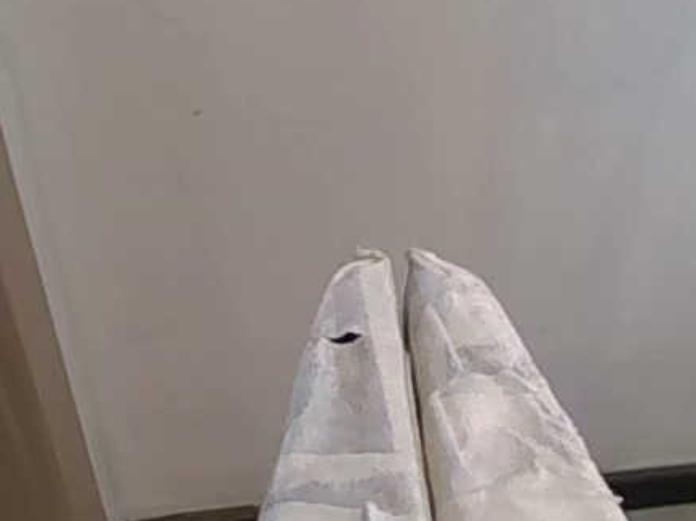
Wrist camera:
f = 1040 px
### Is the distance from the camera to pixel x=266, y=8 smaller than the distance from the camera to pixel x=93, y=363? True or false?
True

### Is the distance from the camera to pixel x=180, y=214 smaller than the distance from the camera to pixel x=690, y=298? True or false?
True

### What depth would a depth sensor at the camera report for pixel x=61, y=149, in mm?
650

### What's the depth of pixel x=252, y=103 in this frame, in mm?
649

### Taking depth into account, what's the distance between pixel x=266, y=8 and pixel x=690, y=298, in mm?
399

